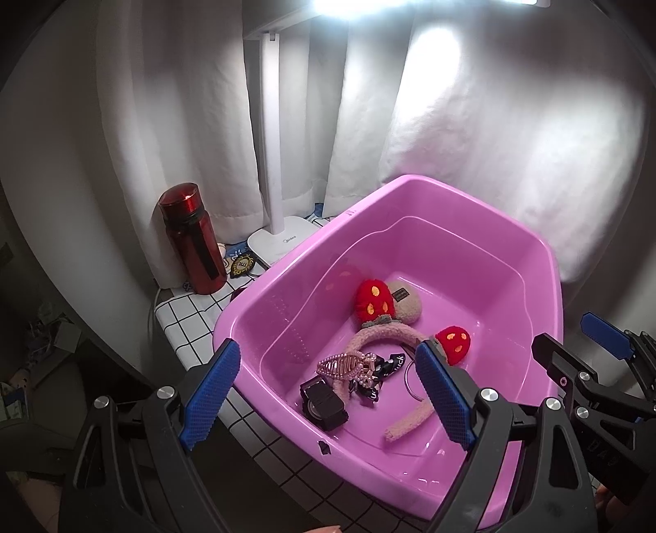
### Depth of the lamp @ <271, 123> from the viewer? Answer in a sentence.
From where the picture was taken, the lamp @ <271, 123> is about 0.33 m away.

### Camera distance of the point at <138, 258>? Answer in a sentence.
The photo places the point at <138, 258> at a depth of 0.38 m.

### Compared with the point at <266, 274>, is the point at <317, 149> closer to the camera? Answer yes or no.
No

